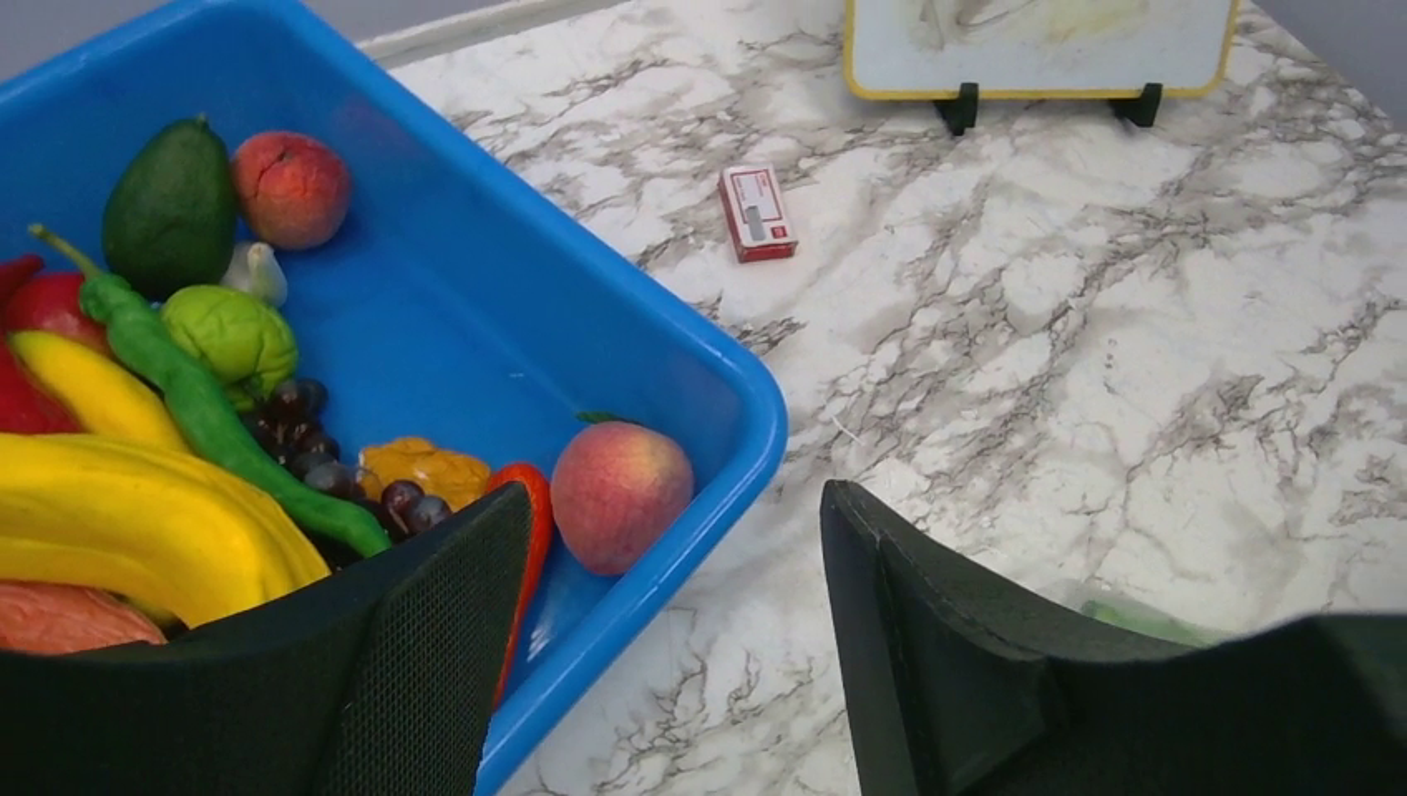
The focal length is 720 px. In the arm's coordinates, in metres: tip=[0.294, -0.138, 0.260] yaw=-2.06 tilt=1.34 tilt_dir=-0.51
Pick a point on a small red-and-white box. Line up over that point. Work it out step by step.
Small red-and-white box: pixel (759, 224)
Spot straight below the gripper: (663, 612)
Error right in the image ≈ 0.060 m
Error up in the image ≈ 0.270 m
Image right, in the arm's axes = (cos(yaw), sin(yaw)) = (cos(-2.06), sin(-2.06)) = (-0.470, -0.883)
Image up, in the arm's axes = (-sin(yaw), cos(yaw)) = (0.883, -0.470)
Move = error right * image right + error up * image up = 0.060 * (-0.470, -0.883) + 0.270 * (0.883, -0.470) = (0.210, -0.180) m
New position = tip + move = (0.294, -0.138) + (0.210, -0.180) = (0.504, -0.318) m
Distance to move = sqrt(0.210^2 + (-0.180)^2) = 0.277 m
Already lined up (within 0.02 m)? 0.277 >= 0.02, so no
